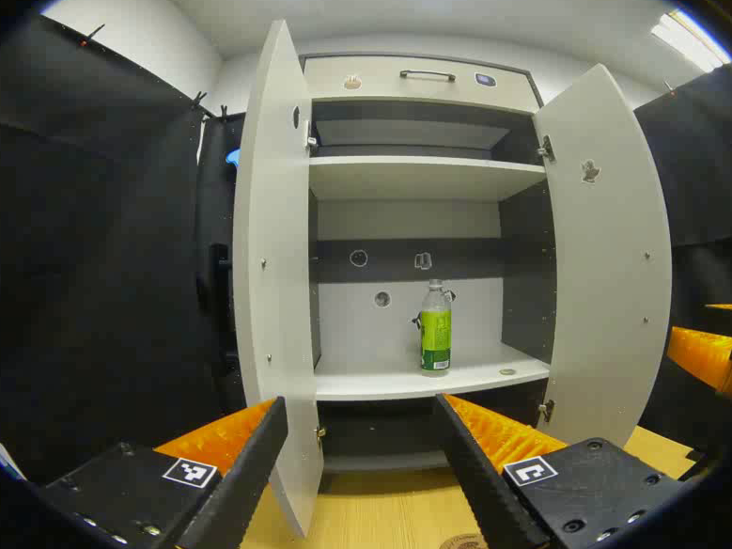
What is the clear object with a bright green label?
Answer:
A bottle
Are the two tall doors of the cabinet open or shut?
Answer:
Open
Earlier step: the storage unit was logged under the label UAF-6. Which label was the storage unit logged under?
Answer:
UAF-6
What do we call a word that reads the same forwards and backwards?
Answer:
A word that reads the same in both directions is called a palindrome.
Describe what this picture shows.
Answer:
A wide-angle view past black and orange gripper parts shows a white-and-grey cabinet with its doors open and a green-labelled bottle on a shelf.
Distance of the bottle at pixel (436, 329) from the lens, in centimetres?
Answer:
approx. 54.7 centimeters
